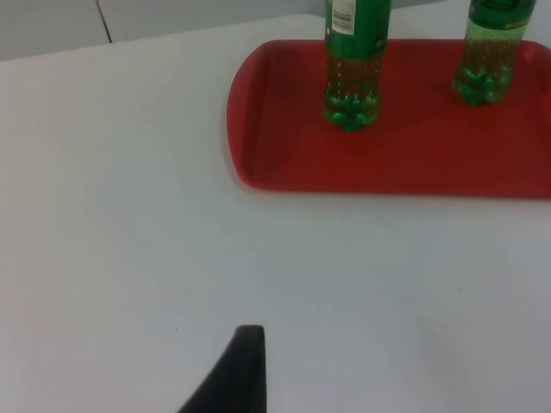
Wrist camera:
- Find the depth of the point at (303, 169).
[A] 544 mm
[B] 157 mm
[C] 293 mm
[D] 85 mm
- A
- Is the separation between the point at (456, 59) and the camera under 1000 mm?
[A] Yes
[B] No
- A
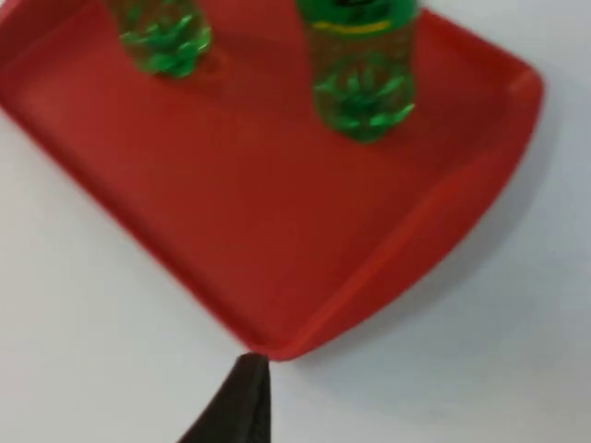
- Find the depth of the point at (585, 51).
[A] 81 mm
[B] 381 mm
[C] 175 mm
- B
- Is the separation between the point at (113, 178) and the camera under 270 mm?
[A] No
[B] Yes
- A
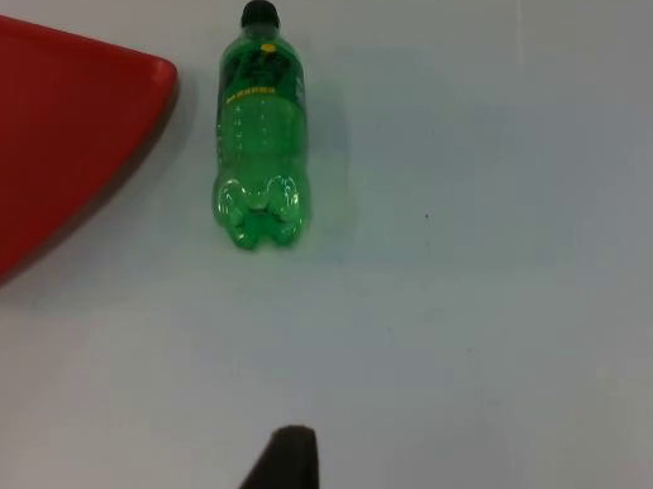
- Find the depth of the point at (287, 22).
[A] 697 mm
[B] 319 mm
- A
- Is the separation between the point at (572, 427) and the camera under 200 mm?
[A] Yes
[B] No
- B
